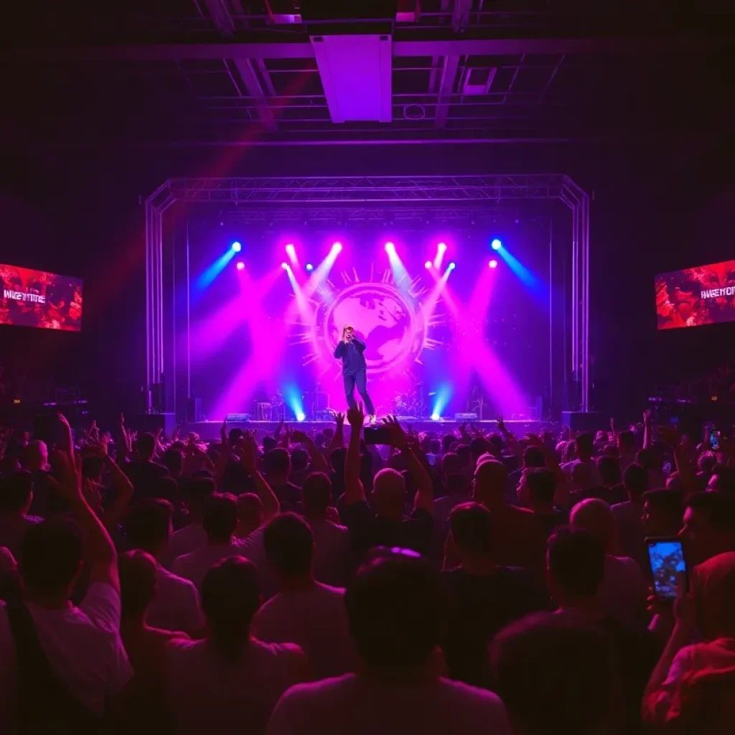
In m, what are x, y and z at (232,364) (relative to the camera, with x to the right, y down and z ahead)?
(-2.95, -0.07, 17.47)

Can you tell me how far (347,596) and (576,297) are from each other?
12853 millimetres

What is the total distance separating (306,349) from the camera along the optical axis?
17547mm

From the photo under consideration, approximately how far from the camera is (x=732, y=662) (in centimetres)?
159

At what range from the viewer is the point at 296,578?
223cm

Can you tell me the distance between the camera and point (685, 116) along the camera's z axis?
1063 cm

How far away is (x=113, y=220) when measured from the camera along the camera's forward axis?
1351 cm

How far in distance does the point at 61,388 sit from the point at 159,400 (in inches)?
68.1

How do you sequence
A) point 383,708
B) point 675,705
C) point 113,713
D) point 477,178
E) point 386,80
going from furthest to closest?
1. point 477,178
2. point 386,80
3. point 113,713
4. point 675,705
5. point 383,708

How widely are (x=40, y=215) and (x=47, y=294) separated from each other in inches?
59.9

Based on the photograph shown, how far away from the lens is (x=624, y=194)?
13.4 metres

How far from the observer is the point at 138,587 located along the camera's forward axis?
2.09 m

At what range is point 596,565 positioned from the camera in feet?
6.73

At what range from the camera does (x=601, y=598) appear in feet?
8.32

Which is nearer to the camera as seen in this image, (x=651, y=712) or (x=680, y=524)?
(x=651, y=712)

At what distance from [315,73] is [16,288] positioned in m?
5.94

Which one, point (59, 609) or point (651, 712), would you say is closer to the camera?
point (651, 712)

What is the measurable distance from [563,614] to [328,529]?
6.62 feet

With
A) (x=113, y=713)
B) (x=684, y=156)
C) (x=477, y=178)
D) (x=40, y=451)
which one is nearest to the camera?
(x=113, y=713)

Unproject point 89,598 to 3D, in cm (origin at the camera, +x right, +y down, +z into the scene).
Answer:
(-65, 54, 188)

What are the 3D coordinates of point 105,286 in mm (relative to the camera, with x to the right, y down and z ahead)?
(-4782, -1485, 14523)

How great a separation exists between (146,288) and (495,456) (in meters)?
9.31
